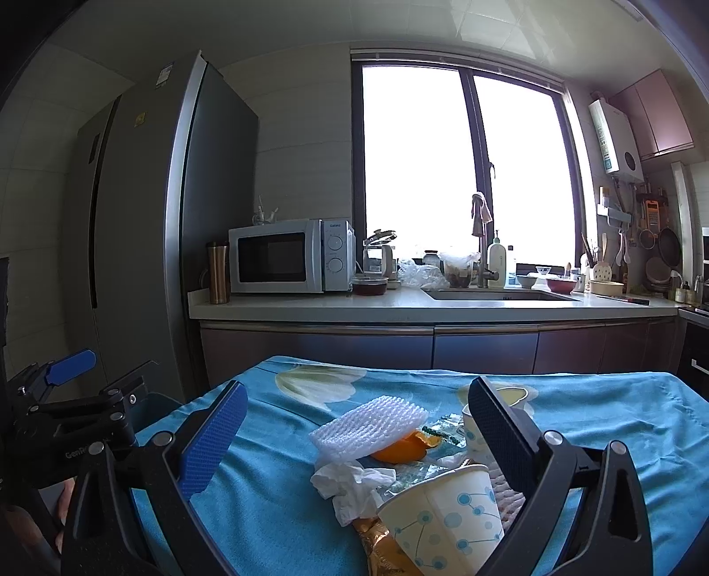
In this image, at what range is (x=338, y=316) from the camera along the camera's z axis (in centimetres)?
71.8

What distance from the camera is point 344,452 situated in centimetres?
21.9

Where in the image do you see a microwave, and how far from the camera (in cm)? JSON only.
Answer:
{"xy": [288, 255], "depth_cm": 89.0}

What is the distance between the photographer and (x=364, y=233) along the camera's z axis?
1.302 metres

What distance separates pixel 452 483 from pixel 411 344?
22.64 inches

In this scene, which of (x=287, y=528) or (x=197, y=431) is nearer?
(x=197, y=431)

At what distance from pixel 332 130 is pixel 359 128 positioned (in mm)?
153

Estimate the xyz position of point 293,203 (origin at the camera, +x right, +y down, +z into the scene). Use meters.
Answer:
(-0.304, -0.499, 1.219)

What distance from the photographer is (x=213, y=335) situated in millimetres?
764

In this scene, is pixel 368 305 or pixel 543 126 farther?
pixel 543 126

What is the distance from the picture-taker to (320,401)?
15.52 inches

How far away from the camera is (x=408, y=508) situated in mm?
137

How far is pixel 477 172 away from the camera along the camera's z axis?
4.012ft

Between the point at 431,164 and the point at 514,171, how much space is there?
0.504m

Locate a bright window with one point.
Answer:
(461, 169)

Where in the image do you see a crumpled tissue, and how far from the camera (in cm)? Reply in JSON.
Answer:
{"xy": [350, 485], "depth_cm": 19.4}

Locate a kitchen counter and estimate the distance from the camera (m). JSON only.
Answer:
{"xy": [399, 306], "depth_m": 0.711}

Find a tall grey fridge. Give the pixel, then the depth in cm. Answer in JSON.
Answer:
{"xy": [146, 222], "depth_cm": 62.7}

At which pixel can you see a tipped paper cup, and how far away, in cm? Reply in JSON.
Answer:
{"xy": [443, 514], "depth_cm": 12.5}

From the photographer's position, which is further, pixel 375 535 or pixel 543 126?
pixel 543 126

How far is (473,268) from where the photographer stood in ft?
3.658

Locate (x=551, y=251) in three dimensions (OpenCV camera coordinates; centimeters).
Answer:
(114.0, -32.9, 126.6)

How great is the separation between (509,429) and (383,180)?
1.392 metres
